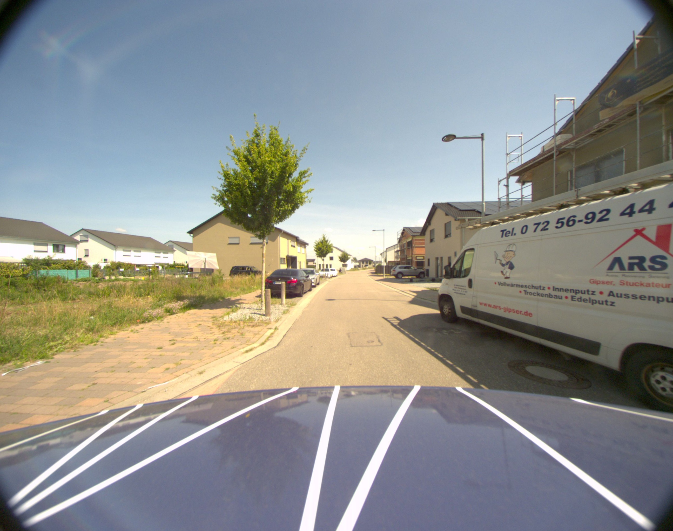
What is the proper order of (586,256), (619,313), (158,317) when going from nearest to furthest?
1. (619,313)
2. (586,256)
3. (158,317)

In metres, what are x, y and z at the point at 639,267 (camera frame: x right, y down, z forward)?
(3.21, -0.01, 2.52)

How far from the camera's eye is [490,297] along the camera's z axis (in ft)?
15.2

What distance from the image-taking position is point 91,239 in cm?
4532

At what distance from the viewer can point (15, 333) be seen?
14.5 feet

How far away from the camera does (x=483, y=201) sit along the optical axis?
888 centimetres

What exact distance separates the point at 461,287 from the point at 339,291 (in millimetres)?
10964

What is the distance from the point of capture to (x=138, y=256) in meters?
49.4

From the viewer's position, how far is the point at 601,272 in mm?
2845

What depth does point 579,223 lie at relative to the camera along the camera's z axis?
125 inches

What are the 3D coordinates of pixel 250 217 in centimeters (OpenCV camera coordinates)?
(-277, -163, 754)

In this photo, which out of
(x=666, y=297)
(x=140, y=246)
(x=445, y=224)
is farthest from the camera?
(x=140, y=246)

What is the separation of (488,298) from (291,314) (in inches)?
242

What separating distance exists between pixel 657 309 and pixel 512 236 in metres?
2.15

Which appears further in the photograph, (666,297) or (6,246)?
(6,246)

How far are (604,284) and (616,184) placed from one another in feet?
24.4

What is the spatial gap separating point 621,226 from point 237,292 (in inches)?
562

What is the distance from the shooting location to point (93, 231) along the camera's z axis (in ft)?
150

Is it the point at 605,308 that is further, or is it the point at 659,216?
the point at 605,308

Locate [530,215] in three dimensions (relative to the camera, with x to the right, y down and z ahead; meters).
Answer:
(3.21, -0.88, 3.94)

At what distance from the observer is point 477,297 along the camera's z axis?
500 cm

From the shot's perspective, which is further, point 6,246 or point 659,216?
point 6,246

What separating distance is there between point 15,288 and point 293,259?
26.5 meters
